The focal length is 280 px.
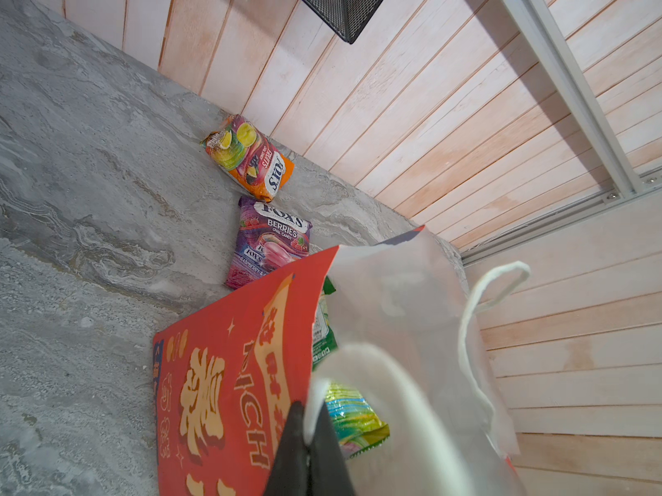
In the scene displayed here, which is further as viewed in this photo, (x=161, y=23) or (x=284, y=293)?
(x=161, y=23)

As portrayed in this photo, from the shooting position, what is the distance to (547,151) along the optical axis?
0.622 m

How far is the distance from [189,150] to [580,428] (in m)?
0.940

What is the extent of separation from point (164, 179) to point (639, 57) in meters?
0.738

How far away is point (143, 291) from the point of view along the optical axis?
0.303 meters

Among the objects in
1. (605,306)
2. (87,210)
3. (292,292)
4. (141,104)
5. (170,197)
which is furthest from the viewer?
(605,306)

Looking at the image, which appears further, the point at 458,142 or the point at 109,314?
the point at 458,142

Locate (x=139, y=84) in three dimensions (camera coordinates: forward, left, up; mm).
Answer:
(402, 290, 231)

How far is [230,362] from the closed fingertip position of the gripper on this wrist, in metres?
0.058

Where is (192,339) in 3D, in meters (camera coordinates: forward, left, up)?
(0.190, 0.100, -0.061)

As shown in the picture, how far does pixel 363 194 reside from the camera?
0.678 meters

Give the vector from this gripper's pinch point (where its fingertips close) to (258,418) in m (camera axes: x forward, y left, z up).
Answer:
(0.012, 0.019, -0.009)

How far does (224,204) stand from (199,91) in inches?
7.91

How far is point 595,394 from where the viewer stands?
645 millimetres

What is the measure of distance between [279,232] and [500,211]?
634 millimetres

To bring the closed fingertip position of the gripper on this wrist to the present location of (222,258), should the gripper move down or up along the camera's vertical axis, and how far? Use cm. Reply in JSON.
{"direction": "up", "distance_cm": 3.9}

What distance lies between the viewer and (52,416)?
0.726ft

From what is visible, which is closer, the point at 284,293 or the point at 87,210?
the point at 284,293

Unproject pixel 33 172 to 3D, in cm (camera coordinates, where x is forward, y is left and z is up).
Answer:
(27.7, 32.4, 7.7)

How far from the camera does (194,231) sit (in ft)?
1.216

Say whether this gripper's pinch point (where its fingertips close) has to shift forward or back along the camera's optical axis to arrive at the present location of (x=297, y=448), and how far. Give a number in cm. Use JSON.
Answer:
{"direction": "back", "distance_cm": 2.3}

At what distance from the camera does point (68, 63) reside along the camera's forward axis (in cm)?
34.5

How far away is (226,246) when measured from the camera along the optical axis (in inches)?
15.50

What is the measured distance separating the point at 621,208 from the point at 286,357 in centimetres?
91.4

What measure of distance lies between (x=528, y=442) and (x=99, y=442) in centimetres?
86.7

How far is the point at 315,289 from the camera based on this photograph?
0.330ft

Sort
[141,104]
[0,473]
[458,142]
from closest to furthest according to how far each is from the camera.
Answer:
1. [0,473]
2. [141,104]
3. [458,142]
